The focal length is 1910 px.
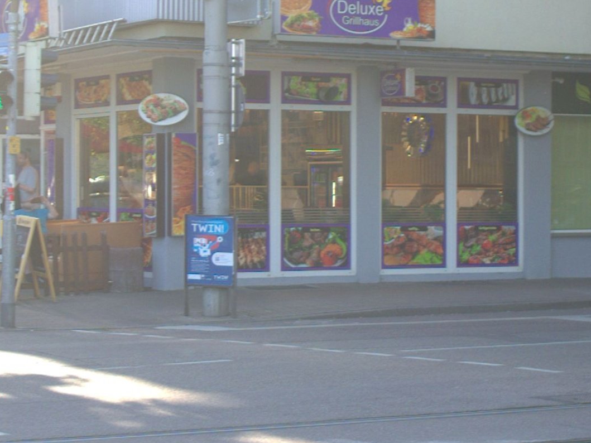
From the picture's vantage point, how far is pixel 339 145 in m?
34.2

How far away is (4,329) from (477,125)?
10663 mm

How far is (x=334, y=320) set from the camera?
23.9 meters

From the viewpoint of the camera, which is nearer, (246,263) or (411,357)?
(411,357)

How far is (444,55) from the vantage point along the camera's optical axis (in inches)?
1042

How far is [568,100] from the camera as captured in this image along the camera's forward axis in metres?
29.3

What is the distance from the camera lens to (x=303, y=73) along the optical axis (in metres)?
27.1

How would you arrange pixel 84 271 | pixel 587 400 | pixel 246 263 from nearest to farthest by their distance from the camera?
1. pixel 587 400
2. pixel 246 263
3. pixel 84 271

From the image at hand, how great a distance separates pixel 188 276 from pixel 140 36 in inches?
140

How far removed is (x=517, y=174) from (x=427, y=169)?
2.58 meters

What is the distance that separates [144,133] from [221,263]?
21.9 feet

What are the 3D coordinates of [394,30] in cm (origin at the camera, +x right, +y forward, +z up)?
(135, 2606, 257)

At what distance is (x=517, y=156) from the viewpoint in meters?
29.6

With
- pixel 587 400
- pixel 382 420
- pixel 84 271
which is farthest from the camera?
pixel 84 271

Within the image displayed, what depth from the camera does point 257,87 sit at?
26.7 metres

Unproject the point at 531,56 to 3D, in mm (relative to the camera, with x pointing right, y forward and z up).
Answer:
(3535, 28910, 2462)

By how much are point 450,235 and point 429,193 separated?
11.6ft

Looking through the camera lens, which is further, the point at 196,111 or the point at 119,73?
the point at 119,73

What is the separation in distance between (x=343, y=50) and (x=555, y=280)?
16.5 feet

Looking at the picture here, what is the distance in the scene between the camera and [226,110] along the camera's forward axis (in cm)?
2657

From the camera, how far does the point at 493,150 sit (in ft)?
99.5

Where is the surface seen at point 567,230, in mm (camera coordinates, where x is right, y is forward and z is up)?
(4140, 29389, -135)

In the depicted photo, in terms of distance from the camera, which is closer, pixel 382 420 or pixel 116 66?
pixel 382 420
